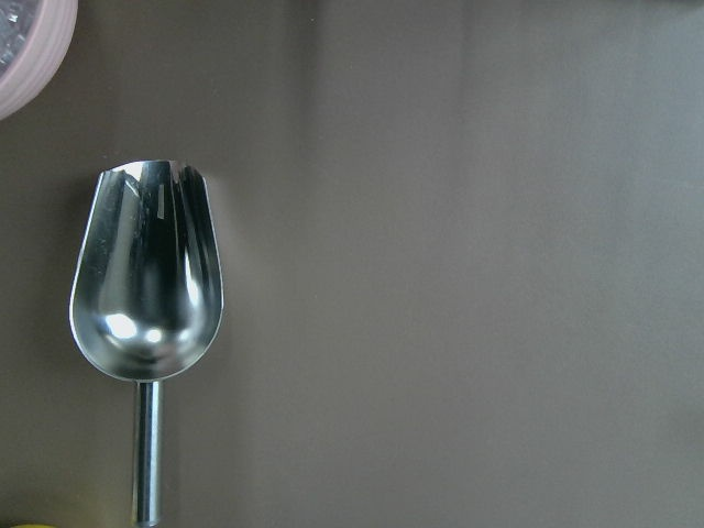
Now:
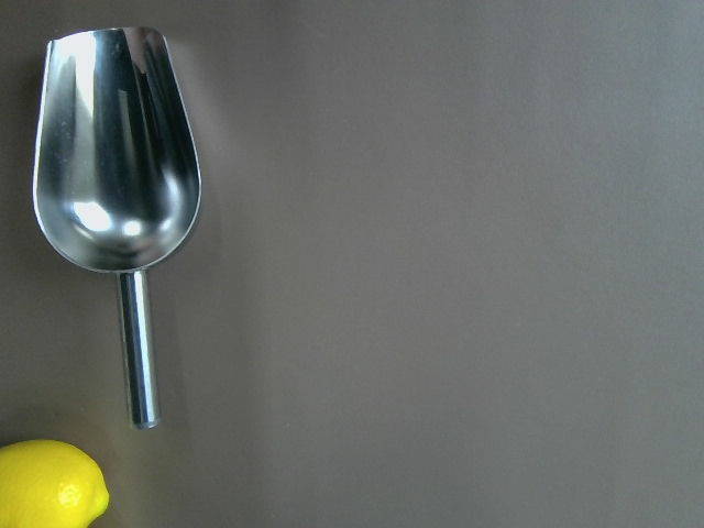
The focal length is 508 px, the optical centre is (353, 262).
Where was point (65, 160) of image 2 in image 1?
[101, 272]
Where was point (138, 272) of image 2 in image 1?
[156, 382]
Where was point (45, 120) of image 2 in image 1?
[89, 237]
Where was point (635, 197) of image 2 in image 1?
[597, 336]
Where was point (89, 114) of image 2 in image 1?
[127, 234]
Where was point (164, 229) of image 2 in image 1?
[183, 339]
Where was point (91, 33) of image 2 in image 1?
[138, 164]
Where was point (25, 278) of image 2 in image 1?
[43, 369]
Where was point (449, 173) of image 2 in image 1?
[438, 304]
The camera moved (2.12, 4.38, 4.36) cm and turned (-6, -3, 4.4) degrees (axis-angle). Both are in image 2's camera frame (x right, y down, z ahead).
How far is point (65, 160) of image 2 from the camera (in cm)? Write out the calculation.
Same point in image 1: (101, 272)
Lens distortion: small
With the camera's turn undone = (101, 272) rotated by (6, 3, -4.4) degrees = (132, 237)
Parallax in y = 237 - 160 = 77 px
Pixels from centre = 237 - 262 = -25 px
Depth = (focal length · move down - pixels from centre · move ahead) / parallax = (508 · 4.38 - (-25) · 4.36) / 77 = (2225.04 - (-109)) / 77 = 2334.04 / 77 = 30.3 cm
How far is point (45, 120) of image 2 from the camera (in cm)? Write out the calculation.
Same point in image 1: (89, 237)
Lens distortion: small
With the camera's turn undone = (89, 237) rotated by (6, 3, -4.4) degrees = (117, 204)
Parallax in y = 204 - 120 = 84 px
Pixels from centre = 204 - 262 = -58 px
Depth = (focal length · move down - pixels from centre · move ahead) / parallax = (508 · 4.38 - (-58) · 4.36) / 84 = (2225.04 - (-252.88)) / 84 = 2477.92 / 84 = 29.5 cm
